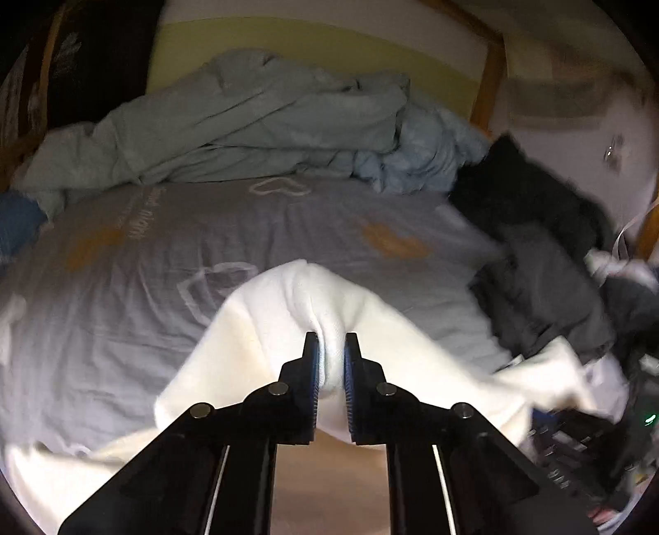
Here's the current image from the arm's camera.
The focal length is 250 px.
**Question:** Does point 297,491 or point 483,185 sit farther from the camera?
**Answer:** point 483,185

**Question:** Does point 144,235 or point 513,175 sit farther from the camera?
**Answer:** point 513,175

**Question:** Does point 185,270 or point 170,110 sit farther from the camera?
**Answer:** point 170,110

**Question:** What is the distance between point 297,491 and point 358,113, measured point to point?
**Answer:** approx. 71.0 cm

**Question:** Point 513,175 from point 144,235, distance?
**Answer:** approx. 96.5 cm

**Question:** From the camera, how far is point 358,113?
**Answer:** approx. 54.6 cm

